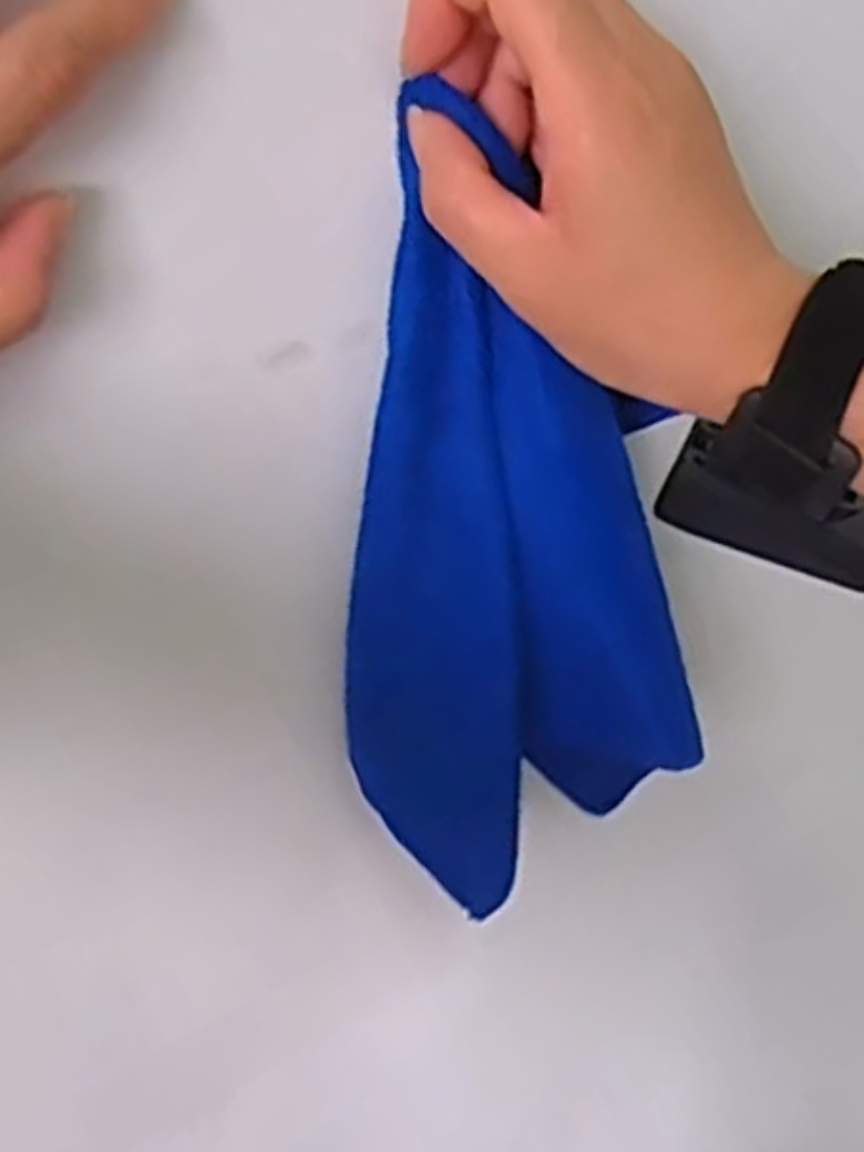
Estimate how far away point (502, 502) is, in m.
0.379
